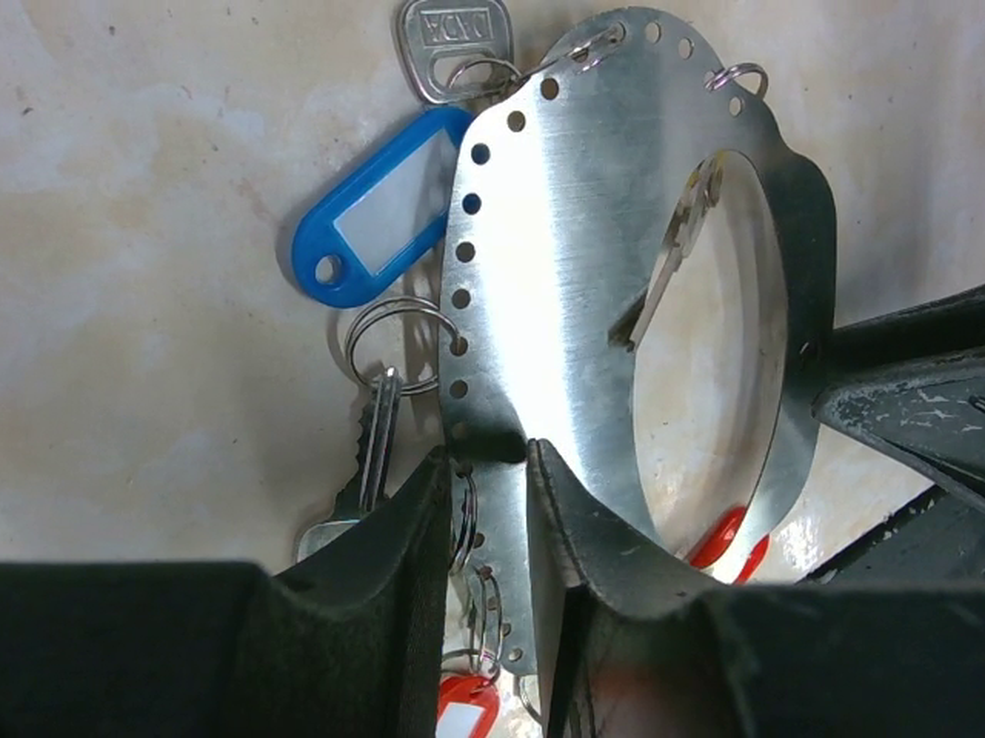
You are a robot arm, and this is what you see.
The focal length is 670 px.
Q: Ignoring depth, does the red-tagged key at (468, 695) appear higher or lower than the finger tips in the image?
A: Lower
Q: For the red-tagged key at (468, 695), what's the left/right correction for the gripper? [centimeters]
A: Left: 0.6 centimetres
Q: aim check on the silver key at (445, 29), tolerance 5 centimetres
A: No
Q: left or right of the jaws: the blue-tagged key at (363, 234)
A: Left
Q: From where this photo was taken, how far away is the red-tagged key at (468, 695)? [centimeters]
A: ~16.6 centimetres
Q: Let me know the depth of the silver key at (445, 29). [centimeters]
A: ~13.2 centimetres
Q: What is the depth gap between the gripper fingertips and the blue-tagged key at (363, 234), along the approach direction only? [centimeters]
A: ~2.0 centimetres
